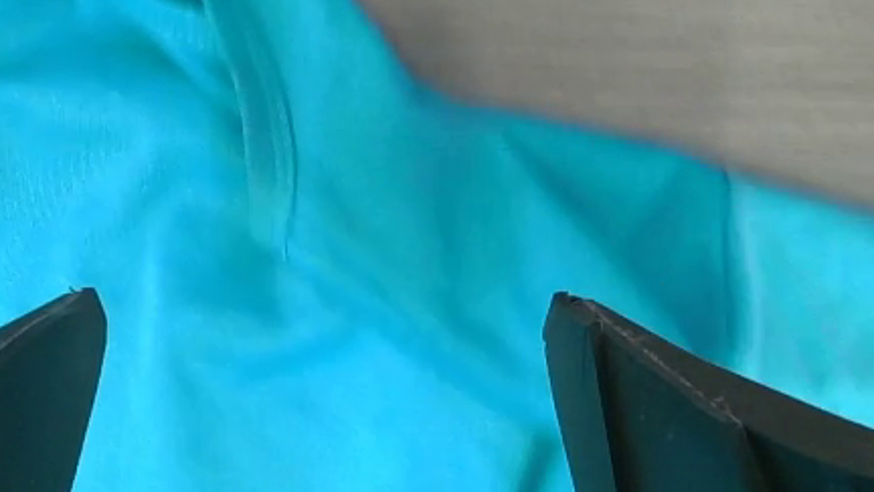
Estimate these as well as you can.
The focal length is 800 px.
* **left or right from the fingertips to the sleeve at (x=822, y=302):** right
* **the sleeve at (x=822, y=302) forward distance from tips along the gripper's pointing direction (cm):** 5.1
